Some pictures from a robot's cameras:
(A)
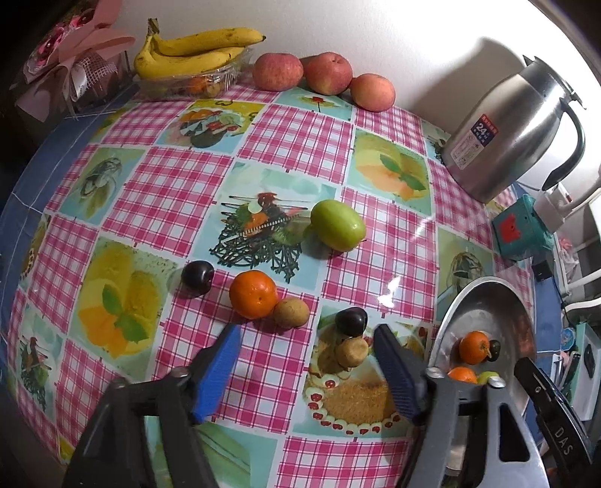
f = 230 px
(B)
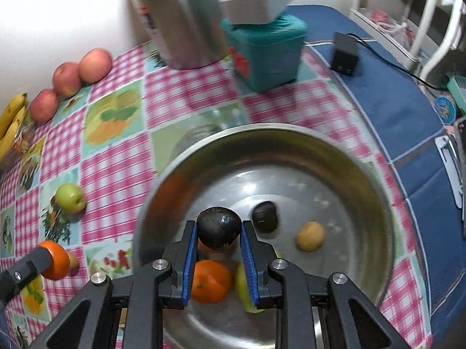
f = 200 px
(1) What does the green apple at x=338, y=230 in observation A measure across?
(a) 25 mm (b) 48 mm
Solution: (b)
